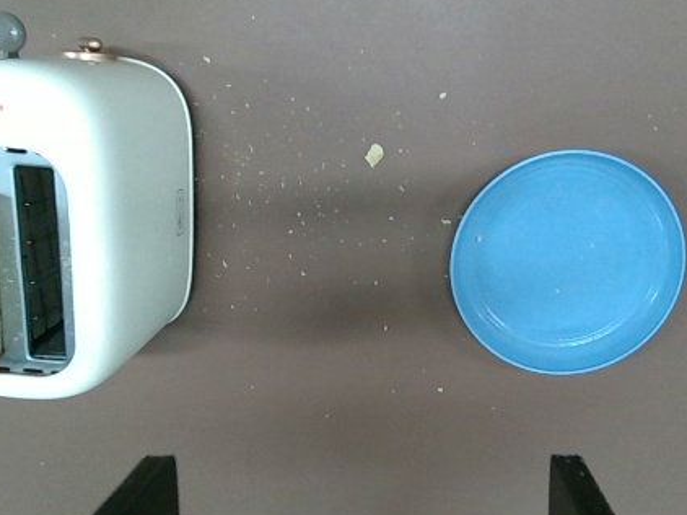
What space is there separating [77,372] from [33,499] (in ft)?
1.051

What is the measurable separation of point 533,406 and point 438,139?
26.5cm

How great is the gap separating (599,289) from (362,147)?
241mm

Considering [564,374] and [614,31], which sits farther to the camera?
[564,374]

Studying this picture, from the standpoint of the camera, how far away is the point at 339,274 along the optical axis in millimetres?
566

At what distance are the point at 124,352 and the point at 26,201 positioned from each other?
0.396ft

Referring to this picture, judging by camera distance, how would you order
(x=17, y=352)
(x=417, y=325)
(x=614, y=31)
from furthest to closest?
(x=417, y=325)
(x=614, y=31)
(x=17, y=352)

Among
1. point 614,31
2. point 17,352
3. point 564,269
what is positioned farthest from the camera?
point 564,269

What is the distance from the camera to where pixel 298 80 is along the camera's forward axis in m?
0.520

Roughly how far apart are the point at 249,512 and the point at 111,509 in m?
0.559

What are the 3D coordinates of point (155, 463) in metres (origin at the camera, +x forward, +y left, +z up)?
(0.150, 0.042, -0.047)

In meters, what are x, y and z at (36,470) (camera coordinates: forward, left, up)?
(0.661, 0.301, -0.209)

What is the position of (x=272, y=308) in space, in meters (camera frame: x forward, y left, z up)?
(0.583, 0.063, -0.046)

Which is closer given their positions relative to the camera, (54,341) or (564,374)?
(54,341)

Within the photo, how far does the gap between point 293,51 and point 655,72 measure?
29.6 centimetres

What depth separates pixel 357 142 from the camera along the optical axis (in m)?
0.530

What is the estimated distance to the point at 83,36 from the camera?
530 millimetres

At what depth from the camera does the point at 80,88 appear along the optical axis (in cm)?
39.7

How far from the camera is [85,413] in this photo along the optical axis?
2.088 feet

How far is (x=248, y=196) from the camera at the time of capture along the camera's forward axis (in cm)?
55.4

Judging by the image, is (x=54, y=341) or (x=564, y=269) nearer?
(x=54, y=341)

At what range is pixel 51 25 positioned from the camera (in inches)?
20.90

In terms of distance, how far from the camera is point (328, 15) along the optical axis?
50.3cm
